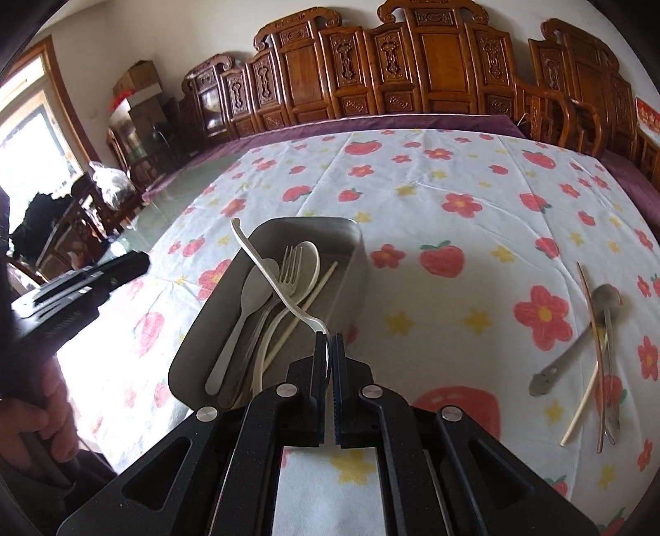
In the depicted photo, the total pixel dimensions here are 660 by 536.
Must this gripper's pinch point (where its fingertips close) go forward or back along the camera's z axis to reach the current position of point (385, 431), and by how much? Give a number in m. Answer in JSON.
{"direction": "back", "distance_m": 0.068}

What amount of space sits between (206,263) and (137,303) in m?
0.157

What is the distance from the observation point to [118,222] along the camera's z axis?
1186 mm

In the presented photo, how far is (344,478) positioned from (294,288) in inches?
7.05

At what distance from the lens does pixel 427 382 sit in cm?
17.6

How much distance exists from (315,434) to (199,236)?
0.434 meters

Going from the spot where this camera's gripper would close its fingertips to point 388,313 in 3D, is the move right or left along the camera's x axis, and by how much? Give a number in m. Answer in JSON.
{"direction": "right", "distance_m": 0.054}

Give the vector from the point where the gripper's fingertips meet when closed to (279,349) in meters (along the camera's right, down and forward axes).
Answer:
(-0.047, 0.029, 0.097)

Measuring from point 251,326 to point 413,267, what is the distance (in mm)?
178

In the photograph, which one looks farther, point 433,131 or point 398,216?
point 433,131

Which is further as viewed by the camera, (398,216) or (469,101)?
(469,101)

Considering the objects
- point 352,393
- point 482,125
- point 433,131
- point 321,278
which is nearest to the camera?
point 352,393

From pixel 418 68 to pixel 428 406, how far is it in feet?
4.148

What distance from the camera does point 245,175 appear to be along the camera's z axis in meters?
0.548

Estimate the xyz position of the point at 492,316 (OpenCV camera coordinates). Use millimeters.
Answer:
(147, 35, 192)

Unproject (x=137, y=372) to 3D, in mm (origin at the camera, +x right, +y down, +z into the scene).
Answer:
(-252, 125, 248)

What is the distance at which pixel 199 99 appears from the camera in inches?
49.96

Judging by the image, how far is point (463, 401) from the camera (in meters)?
0.157

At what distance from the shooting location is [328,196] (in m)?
0.379

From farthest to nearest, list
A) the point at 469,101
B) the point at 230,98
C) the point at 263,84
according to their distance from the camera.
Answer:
the point at 230,98 > the point at 263,84 > the point at 469,101

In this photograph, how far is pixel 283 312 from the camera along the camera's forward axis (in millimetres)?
239

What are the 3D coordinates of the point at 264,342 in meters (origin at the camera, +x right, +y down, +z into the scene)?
(-0.059, 0.059, 0.226)

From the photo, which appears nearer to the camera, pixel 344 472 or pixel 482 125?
pixel 344 472

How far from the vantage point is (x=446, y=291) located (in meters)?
0.224

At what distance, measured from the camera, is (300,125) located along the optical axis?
1153mm

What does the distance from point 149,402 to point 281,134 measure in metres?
1.260

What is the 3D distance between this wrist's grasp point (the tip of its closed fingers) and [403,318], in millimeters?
111
